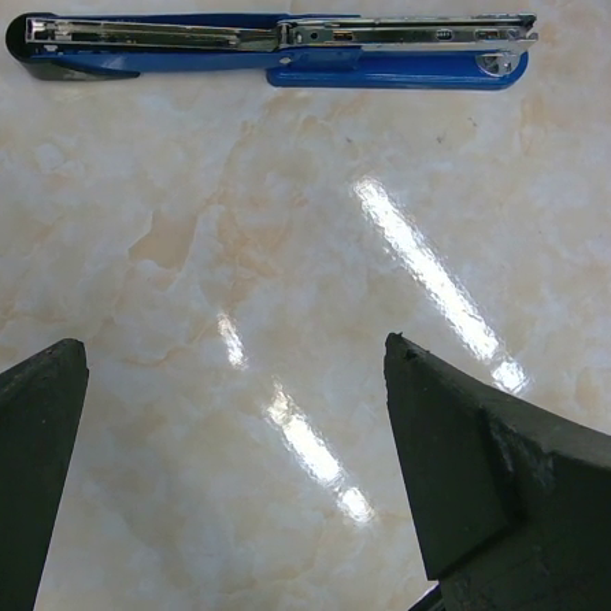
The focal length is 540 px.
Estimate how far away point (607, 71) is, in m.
0.32
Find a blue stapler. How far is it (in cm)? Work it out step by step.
Pixel: (476, 52)
Edge pixels: (10, 52), (526, 52)
Apparent size = 526 - 10 = 516 px
Real size ≈ 27.8 cm
Distance from the camera = focal length × real size / apparent size = 540 × 27.8 / 516 = 29.1 cm
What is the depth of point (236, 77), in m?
0.30
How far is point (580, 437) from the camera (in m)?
0.08
